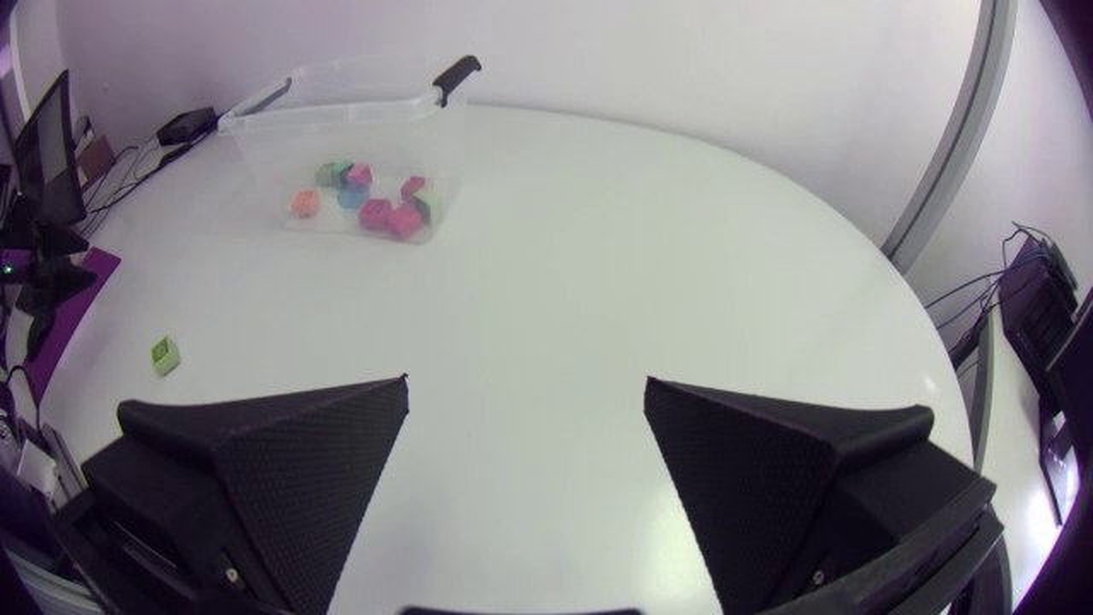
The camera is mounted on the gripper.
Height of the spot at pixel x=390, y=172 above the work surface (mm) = 99
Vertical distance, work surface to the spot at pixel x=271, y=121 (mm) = 172
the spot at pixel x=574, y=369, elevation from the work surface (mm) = 0
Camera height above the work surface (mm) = 293
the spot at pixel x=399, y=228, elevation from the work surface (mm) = 21
